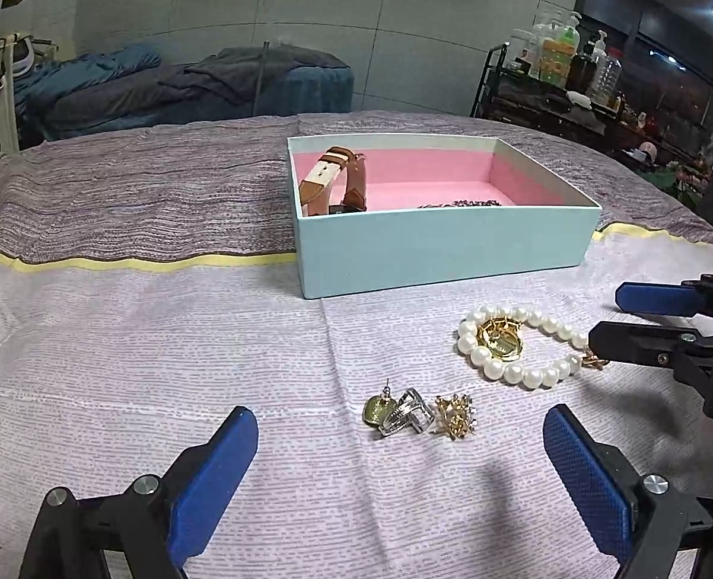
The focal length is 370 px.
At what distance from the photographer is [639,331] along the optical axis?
122 millimetres

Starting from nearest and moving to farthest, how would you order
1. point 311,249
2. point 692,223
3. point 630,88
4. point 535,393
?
1. point 535,393
2. point 311,249
3. point 692,223
4. point 630,88

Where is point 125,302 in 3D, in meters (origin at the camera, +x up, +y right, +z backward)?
(-0.006, -0.134, -0.180)

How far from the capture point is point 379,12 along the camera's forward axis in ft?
3.831

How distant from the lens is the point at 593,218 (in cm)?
20.5

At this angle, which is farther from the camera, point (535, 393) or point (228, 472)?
point (535, 393)

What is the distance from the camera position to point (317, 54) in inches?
42.40

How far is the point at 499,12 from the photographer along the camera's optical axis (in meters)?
1.022

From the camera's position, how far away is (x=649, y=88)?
2.814 metres

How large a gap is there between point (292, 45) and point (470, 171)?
4.810 feet

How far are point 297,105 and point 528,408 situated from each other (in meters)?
1.007

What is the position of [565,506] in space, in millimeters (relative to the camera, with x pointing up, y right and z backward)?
(-82, 77, -103)

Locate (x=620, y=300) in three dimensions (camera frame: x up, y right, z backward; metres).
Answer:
(-0.005, 0.161, -0.181)

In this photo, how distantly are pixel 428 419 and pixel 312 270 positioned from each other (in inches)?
3.68

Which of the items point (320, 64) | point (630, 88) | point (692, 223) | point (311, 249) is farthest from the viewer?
point (630, 88)

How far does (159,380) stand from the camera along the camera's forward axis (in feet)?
0.462

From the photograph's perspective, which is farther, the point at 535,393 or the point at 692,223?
the point at 692,223

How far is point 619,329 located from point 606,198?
396mm

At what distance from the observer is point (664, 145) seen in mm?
2984

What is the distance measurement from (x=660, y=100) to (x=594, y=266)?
490.8 cm

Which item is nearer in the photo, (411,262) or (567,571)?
(567,571)

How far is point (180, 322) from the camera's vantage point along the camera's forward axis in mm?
172

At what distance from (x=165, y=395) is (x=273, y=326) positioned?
6.4cm
